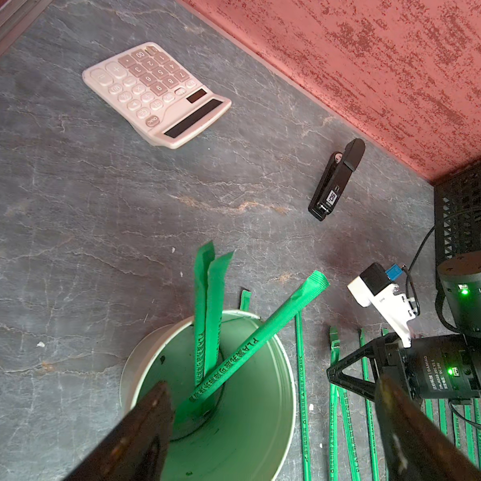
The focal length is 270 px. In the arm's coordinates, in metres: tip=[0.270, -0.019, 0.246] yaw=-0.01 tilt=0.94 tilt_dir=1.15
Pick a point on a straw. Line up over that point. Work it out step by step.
Straw: pixel (314, 284)
Going straight down, the gripper lands at: (165, 364)
Gap right in the picture ≈ 0.045 m
Gap up in the picture ≈ 0.046 m
Picture right, in the arm's axes = (cos(yaw), sin(yaw)) = (cos(-0.01), sin(-0.01)) = (1.000, -0.010)
Picture up, in the arm's axes = (-sin(yaw), cos(yaw)) = (0.010, 1.000)
Move = gap right * picture right + gap up * picture up = 0.045 * (1.000, -0.010) + 0.046 * (0.010, 1.000) = (0.045, 0.046) m
Target = tip + move = (0.270, -0.019) + (0.045, 0.046) = (0.315, 0.027) m
Length of the move = sqrt(0.045^2 + 0.046^2) = 0.064 m
Already lined up (within 0.02 m)? 0.064 >= 0.02, so no
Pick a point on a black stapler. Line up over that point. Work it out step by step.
Black stapler: pixel (344, 162)
Going straight down, the gripper lands at: (165, 364)
Gap right in the picture ≈ 0.234 m
Gap up in the picture ≈ 0.286 m
Picture right, in the arm's axes = (cos(yaw), sin(yaw)) = (cos(-0.01), sin(-0.01)) = (1.000, -0.010)
Picture up, in the arm's axes = (-sin(yaw), cos(yaw)) = (0.010, 1.000)
Move = gap right * picture right + gap up * picture up = 0.234 * (1.000, -0.010) + 0.286 * (0.010, 1.000) = (0.237, 0.284) m
Target = tip + move = (0.270, -0.019) + (0.237, 0.284) = (0.507, 0.265) m
Length of the move = sqrt(0.237^2 + 0.284^2) = 0.370 m
Already lined up (within 0.02 m)? 0.370 >= 0.02, so no
